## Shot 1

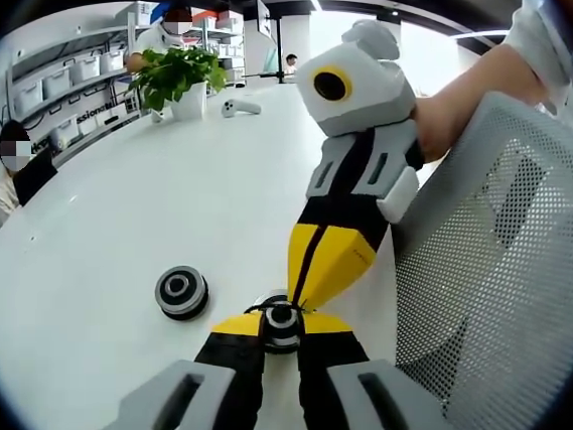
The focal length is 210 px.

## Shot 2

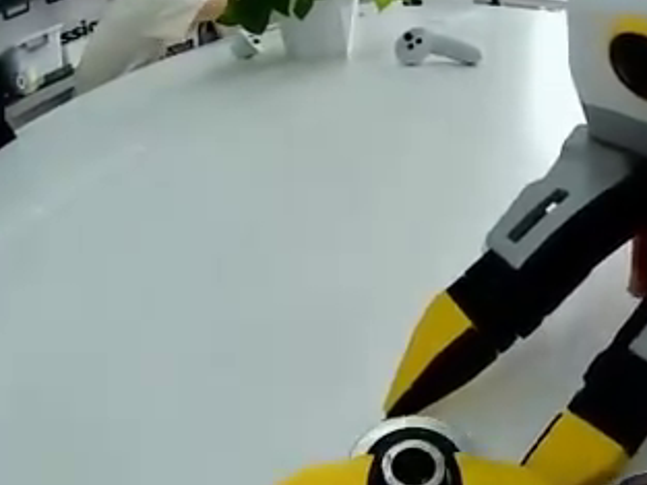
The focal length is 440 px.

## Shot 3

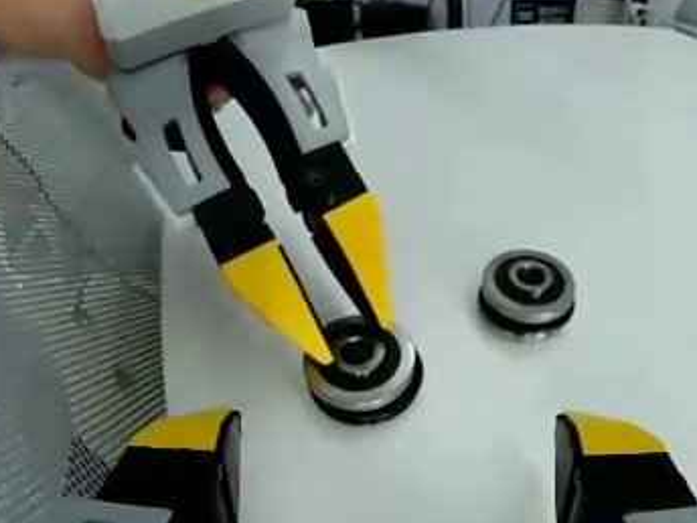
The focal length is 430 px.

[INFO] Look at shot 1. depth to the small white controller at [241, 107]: 597mm
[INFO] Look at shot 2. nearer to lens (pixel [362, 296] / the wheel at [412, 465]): the wheel at [412, 465]
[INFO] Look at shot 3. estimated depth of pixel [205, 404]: 165mm
